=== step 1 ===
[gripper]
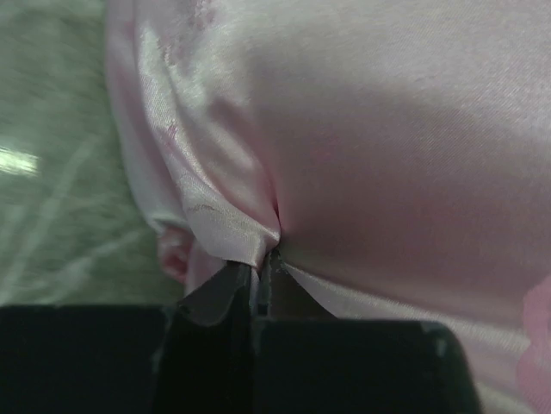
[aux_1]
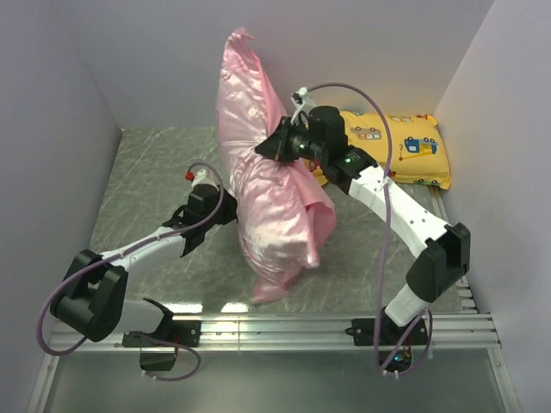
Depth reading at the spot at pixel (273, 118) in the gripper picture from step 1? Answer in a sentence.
Looking through the camera, the spot at pixel (273, 118) in the gripper picture from step 1 is about 149 millimetres away.
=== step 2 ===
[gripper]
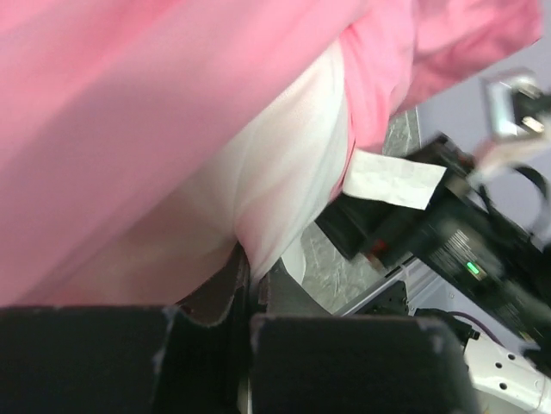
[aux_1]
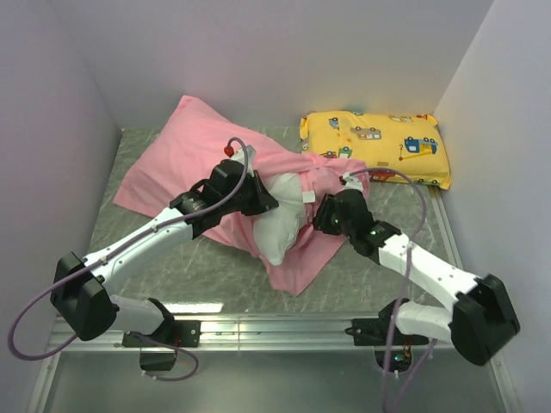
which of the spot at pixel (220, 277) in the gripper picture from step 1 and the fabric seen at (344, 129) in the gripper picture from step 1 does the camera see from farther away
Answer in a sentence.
Between the spot at pixel (220, 277) in the gripper picture from step 1 and the fabric seen at (344, 129) in the gripper picture from step 1, the greater distance from the camera belongs to the fabric seen at (344, 129) in the gripper picture from step 1.
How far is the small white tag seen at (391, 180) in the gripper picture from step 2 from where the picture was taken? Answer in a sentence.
The depth of the small white tag seen at (391, 180) in the gripper picture from step 2 is 206 millimetres.
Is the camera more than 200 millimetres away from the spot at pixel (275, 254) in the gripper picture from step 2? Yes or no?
no
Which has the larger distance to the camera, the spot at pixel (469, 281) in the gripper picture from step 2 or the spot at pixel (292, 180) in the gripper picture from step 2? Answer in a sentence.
Of the spot at pixel (469, 281) in the gripper picture from step 2 and the spot at pixel (292, 180) in the gripper picture from step 2, the camera is farther from the spot at pixel (469, 281) in the gripper picture from step 2.
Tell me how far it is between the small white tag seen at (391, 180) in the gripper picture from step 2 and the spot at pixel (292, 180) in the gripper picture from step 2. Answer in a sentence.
From the small white tag seen at (391, 180) in the gripper picture from step 2 to the spot at pixel (292, 180) in the gripper picture from step 2 it is 98 millimetres.
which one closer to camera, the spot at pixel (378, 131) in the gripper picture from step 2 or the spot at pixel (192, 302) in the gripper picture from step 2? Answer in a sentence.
Of the spot at pixel (378, 131) in the gripper picture from step 2 and the spot at pixel (192, 302) in the gripper picture from step 2, the camera is closer to the spot at pixel (192, 302) in the gripper picture from step 2.
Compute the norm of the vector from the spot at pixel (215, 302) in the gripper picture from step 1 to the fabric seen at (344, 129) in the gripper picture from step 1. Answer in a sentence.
The straight-line distance between the spot at pixel (215, 302) in the gripper picture from step 1 and the fabric seen at (344, 129) in the gripper picture from step 1 is 94 millimetres.
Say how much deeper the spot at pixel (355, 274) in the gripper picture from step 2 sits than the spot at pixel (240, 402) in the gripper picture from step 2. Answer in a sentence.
The range offset of the spot at pixel (355, 274) in the gripper picture from step 2 beyond the spot at pixel (240, 402) in the gripper picture from step 2 is 444 millimetres.
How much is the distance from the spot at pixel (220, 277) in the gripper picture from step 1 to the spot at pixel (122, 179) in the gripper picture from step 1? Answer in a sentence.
The estimated distance from the spot at pixel (122, 179) in the gripper picture from step 1 to the spot at pixel (220, 277) in the gripper picture from step 1 is 140 millimetres.
